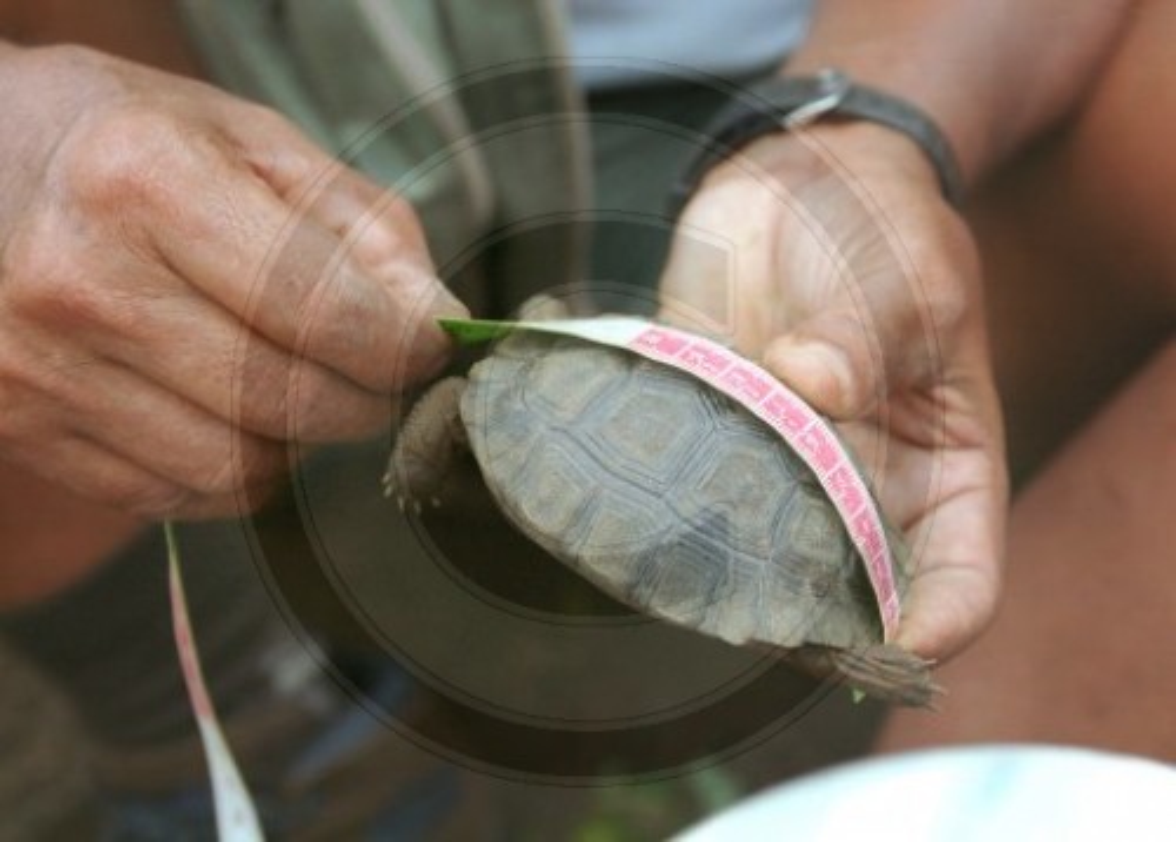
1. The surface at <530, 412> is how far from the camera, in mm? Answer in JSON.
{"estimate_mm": 441}
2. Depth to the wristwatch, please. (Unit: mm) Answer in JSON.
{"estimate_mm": 516}
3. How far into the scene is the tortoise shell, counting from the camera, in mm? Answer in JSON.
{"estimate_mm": 435}
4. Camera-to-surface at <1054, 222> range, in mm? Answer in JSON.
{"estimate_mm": 549}
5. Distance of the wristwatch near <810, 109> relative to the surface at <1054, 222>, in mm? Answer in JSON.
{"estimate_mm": 84}
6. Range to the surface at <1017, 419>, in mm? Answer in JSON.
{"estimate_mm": 523}
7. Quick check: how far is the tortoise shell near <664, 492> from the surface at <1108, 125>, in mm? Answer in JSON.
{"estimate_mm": 184}
